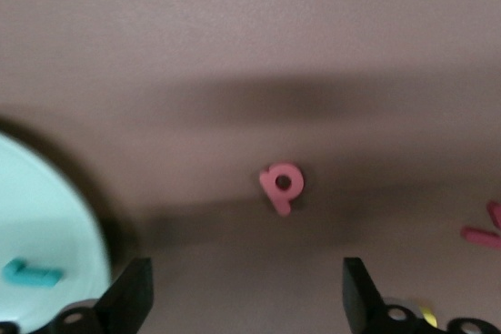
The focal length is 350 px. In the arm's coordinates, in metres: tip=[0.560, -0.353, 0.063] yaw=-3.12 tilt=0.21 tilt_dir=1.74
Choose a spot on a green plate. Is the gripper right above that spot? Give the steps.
Green plate: at (22, 212)
Spot straight below the gripper: (250, 196)
Error right in the picture ~ -0.147 m
Error up in the picture ~ -0.002 m
Picture right, in the arm's axes = (cos(yaw), sin(yaw)) = (cos(-3.12), sin(-3.12)) = (-1.000, -0.022)
Picture up, in the arm's axes = (-sin(yaw), cos(yaw)) = (0.022, -1.000)
Move = error right * picture right + error up * picture up = -0.147 * (-1.000, -0.022) + (-0.002) * (0.022, -1.000) = (0.147, 0.005) m
Goal = tip + move = (0.560, -0.353) + (0.147, 0.005) = (0.707, -0.348) m
Length of the move = sqrt(0.147**2 + 0.005**2) = 0.147 m
Lined up (within 0.02 m)? 0.147 >= 0.02, so no
